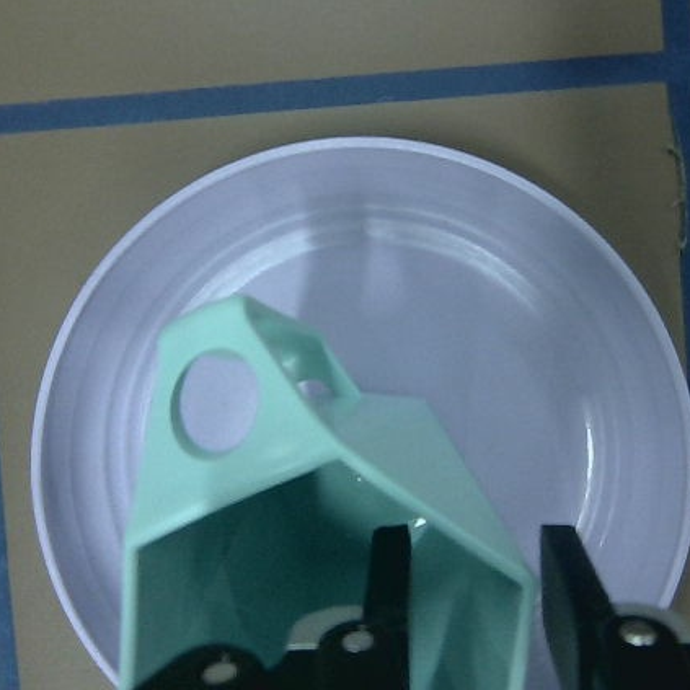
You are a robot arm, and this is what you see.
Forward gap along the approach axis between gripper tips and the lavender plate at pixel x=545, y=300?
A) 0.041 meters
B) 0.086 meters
B) 0.086 meters
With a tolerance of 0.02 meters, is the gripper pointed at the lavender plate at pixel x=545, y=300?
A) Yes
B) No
B) No
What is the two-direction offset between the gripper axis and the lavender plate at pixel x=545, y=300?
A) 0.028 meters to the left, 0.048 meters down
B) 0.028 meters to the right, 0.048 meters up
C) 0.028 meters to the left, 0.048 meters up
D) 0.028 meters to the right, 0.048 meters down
B) 0.028 meters to the right, 0.048 meters up
